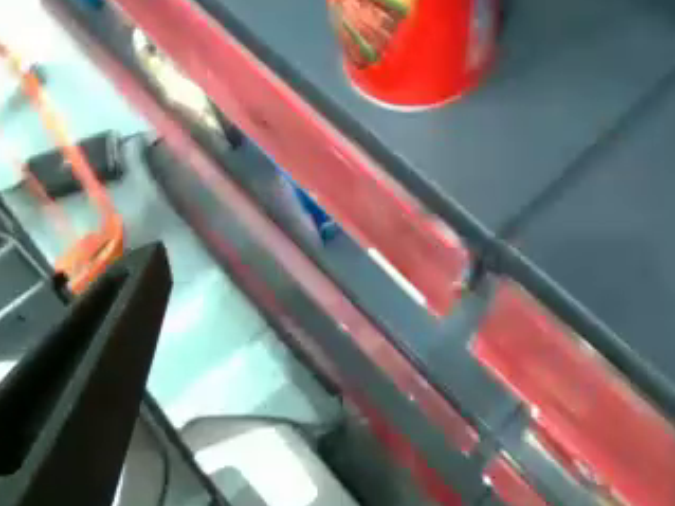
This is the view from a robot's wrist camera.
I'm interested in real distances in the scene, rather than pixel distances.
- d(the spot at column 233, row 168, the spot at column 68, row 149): 728 mm
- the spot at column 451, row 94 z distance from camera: 288 mm
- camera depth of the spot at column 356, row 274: 728 mm
